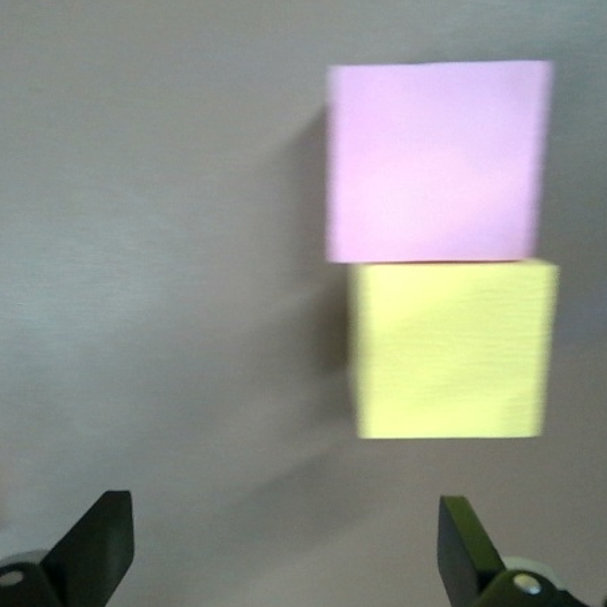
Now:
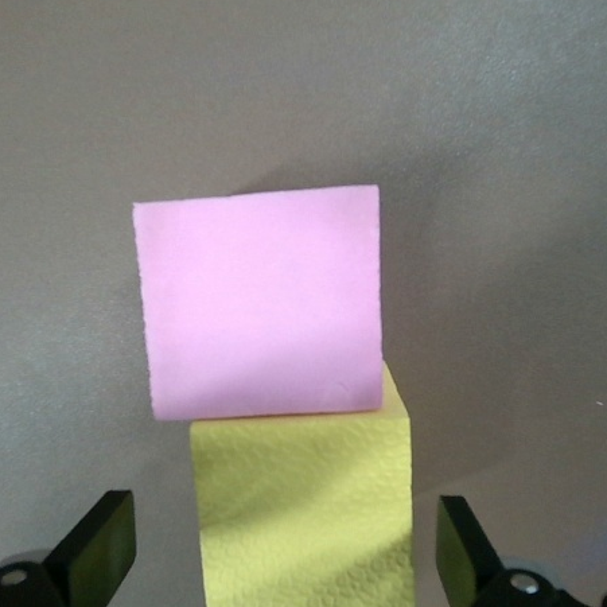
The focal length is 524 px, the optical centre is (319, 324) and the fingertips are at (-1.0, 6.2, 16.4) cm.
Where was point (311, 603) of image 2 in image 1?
[452, 424]
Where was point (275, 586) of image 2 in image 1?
[424, 409]
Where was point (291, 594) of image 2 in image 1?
[437, 416]
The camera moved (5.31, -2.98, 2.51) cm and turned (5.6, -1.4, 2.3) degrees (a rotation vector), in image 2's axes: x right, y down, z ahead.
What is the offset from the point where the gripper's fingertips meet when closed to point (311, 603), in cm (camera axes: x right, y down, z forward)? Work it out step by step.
Same point in image 1: (452, 424)
Lens distortion: small
With the camera's turn undone = (452, 424) rotated by (-5.6, 1.4, -2.3) degrees = (474, 473)
Shift in x = 474 − 311 = 163 px
Pixels from centre = 474 − 319 = 155 px
Depth = (focal length × move right − pixels from centre × move ahead) / shift = (524 × 5.31 − 155 × 2.51) / 163 = (2782.44 − 389.05) / 163 = 2393.39 / 163 = 14.7 cm
Right of the camera = (x − centre x) × depth / focal length = (311 − 319) × 14.7 / 524 = -0.2 cm
Down from the camera = (y − centre y) × depth / focal length = (603 − 324) × 14.7 / 524 = 7.8 cm
From the fingertips = (right, down, depth) − fingertips = (-0.2, 7.8, 14.7) − (-1.0, 6.2, 16.4) = (0.8, 1.6, -1.7) cm
Between the fingers? maybe
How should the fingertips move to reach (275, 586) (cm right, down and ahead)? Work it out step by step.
Same point in image 1: (424, 409)
Lens distortion: small
With the camera's turn undone = (424, 409) rotated by (-5.6, 1.4, -2.3) degrees = (444, 458)
Shift in x = 444 − 275 = 169 px
Pixels from centre = 444 − 319 = 125 px
Depth = (focal length × move right − pixels from centre × move ahead) / shift = (524 × 5.31 − 125 × 2.51) / 169 = (2782.44 − 313.75) / 169 = 2468.69 / 169 = 14.6 cm
Right of the camera = (x − centre x) × depth / focal length = (275 − 319) × 14.6 / 524 = -1.2 cm
Down from the camera = (y − centre y) × depth / focal length = (586 − 324) × 14.6 / 524 = 7.3 cm
From the fingertips = (right, down, depth) − fingertips = (-1.2, 7.3, 14.6) − (-1.0, 6.2, 16.4) = (-0.2, 1.1, -1.8) cm
Between the fingers? yes
